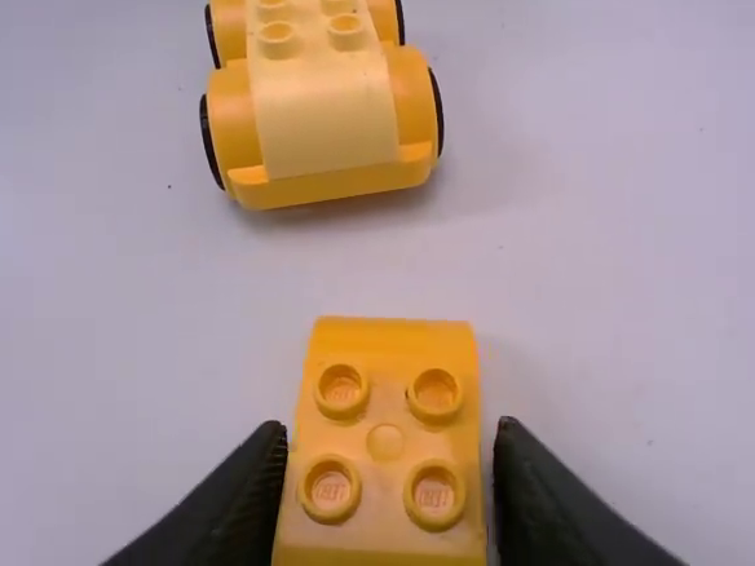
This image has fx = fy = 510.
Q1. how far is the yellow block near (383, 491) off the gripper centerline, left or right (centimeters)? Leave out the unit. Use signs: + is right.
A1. -0.1

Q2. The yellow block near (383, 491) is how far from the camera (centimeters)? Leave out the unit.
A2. 7.9

